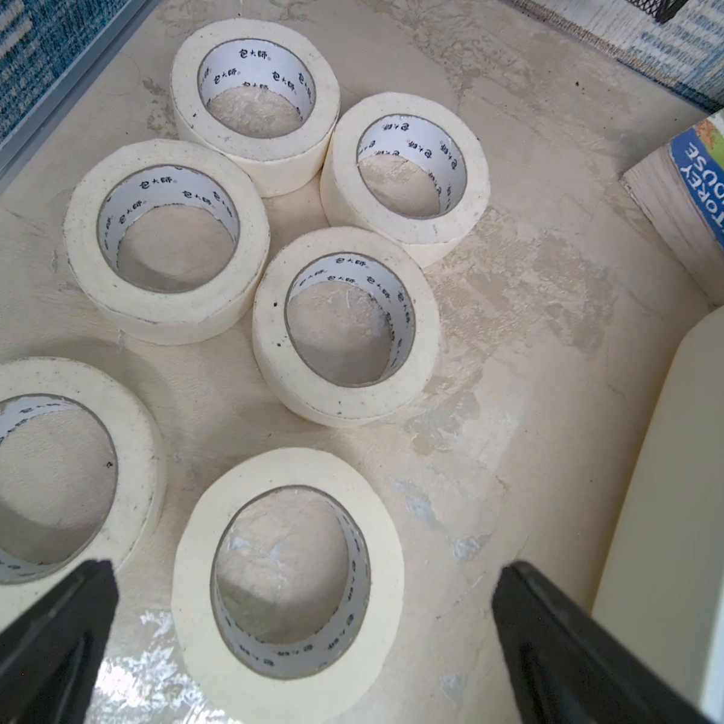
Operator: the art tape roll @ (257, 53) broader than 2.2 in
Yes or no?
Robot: Yes.
